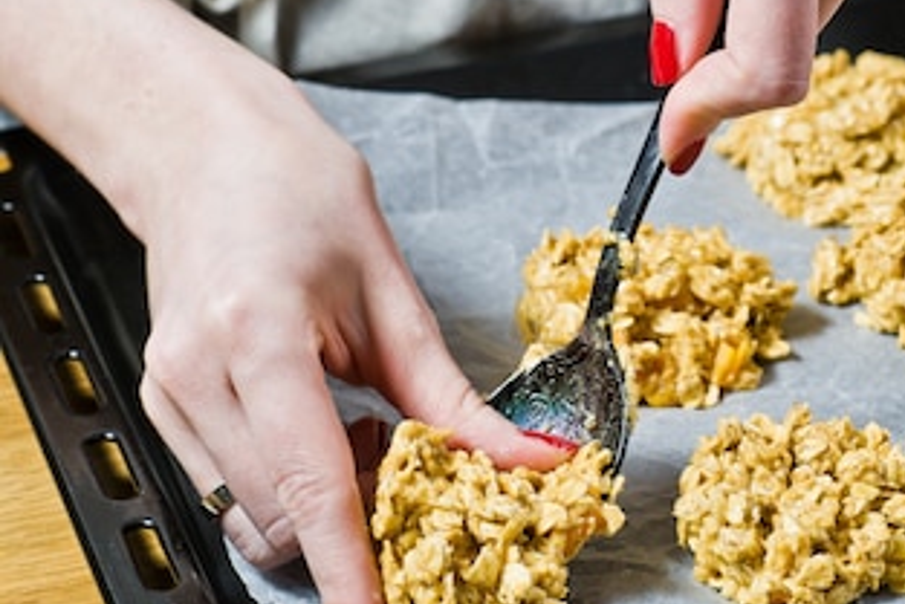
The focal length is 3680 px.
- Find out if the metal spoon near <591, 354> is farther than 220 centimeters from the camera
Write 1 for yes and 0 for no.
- 0
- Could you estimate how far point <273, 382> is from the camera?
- ~83.4 centimeters.
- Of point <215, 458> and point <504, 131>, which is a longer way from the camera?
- Point <504, 131>.
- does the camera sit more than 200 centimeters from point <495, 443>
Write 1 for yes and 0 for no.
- 0
